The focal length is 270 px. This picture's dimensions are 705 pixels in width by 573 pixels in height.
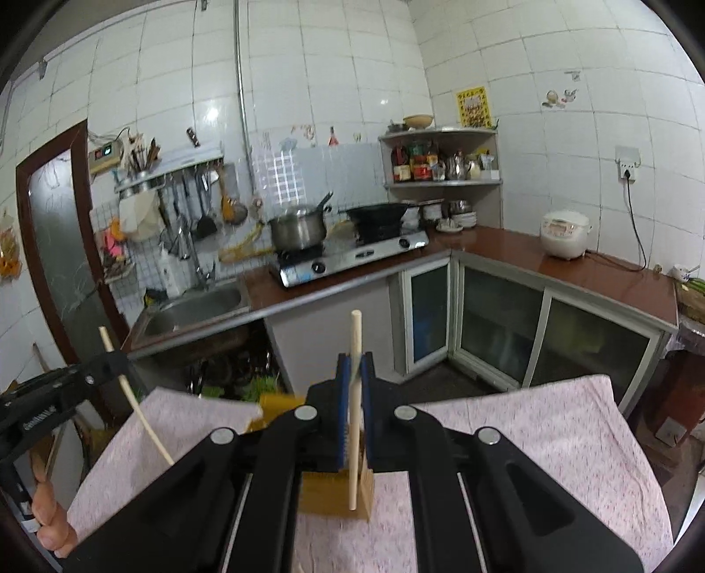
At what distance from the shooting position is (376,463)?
65 millimetres

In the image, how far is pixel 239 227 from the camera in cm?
130.6

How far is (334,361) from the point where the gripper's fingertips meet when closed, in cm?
112.1

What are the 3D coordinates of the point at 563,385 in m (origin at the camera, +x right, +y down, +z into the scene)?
(0.415, 0.189, 0.391)

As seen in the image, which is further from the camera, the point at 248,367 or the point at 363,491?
the point at 248,367

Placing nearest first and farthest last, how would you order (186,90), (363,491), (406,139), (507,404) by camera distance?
(363,491) < (507,404) < (186,90) < (406,139)

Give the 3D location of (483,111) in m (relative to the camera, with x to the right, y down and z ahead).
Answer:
(0.827, -1.131, 1.303)

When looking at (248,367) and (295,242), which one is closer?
(295,242)

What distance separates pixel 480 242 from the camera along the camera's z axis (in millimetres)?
1313

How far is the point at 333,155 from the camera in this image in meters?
1.45

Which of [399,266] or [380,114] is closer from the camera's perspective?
[399,266]

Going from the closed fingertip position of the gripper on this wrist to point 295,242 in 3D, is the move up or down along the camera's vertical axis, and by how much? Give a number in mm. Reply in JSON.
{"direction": "up", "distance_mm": 232}

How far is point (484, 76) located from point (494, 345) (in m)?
1.63

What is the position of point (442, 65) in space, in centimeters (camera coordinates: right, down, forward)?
(63.7, -160.3, 137.3)

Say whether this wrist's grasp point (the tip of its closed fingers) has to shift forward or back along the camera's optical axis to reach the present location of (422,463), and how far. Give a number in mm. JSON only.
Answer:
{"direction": "back", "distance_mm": 75}

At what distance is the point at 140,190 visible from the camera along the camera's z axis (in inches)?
36.83

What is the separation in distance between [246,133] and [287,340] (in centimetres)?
105.3

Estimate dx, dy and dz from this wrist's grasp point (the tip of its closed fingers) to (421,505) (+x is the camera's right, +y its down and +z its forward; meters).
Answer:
(0.014, 0.010, -0.086)

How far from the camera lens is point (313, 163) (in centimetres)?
140.8

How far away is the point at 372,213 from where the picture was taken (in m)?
1.24

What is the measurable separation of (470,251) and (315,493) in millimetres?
1205

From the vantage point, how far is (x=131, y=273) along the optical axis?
1.09 m

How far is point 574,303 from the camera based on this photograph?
73.3 cm

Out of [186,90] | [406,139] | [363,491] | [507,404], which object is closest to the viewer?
[363,491]

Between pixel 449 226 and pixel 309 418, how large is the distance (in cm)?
168.7

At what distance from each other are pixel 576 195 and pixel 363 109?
1.35 metres

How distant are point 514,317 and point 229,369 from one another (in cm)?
134.8
